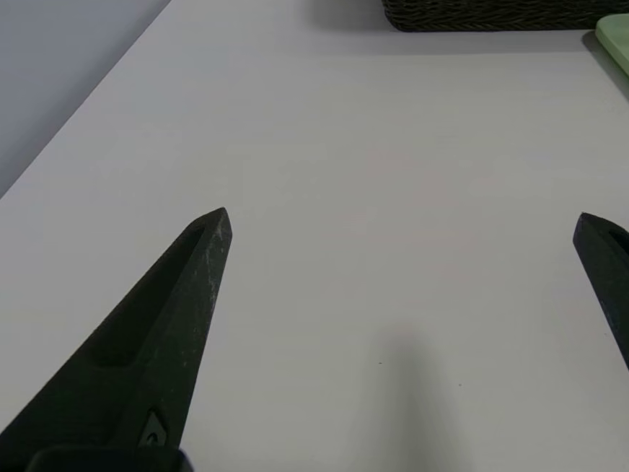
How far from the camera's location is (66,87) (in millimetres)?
392

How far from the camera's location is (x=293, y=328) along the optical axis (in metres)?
0.210

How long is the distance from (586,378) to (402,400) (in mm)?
75

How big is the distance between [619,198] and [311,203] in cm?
17.6

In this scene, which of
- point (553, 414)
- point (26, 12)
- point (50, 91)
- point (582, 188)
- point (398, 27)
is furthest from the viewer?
point (398, 27)

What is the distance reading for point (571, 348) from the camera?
0.607 feet

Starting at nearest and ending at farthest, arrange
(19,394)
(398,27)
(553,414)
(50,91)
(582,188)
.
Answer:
(553,414) → (19,394) → (582,188) → (50,91) → (398,27)

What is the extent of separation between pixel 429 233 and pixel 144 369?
0.191 m

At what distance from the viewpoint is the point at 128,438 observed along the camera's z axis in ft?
0.223

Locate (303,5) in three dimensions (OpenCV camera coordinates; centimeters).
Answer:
(-1.1, -25.4, 51.6)

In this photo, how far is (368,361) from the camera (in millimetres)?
193

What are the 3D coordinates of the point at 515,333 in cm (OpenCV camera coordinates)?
(8.7, 4.3, 19.3)

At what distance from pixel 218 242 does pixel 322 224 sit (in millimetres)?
145

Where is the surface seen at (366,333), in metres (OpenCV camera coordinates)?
(0.023, 0.043, 0.203)

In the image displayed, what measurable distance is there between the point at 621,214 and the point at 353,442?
0.190 metres

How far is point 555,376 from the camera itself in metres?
0.177

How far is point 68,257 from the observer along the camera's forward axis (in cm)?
25.8

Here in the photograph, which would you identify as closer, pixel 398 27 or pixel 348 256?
pixel 348 256

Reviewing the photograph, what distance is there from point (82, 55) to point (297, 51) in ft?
0.594

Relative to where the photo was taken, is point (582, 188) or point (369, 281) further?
point (582, 188)

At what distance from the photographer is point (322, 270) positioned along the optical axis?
23.2 cm

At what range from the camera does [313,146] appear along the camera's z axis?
0.313 meters

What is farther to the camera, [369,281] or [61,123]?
[61,123]
